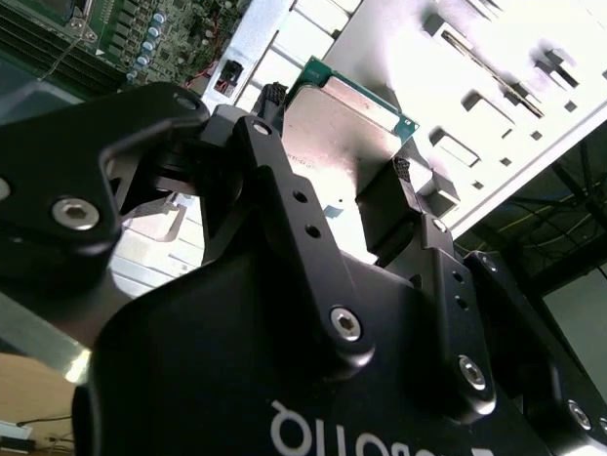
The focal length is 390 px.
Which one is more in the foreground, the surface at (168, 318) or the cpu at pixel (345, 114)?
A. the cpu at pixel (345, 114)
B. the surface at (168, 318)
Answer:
B.
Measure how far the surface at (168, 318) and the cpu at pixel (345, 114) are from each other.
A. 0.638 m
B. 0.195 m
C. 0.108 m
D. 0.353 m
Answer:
C.
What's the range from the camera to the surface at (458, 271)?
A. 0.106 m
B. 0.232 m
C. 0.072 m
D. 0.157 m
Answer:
A.
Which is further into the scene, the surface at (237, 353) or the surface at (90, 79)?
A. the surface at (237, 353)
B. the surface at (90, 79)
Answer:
B.
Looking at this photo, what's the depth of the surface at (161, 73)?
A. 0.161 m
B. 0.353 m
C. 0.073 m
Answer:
B.
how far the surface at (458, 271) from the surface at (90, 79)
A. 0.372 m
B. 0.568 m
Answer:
A.
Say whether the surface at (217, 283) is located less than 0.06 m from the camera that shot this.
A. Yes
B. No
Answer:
B.
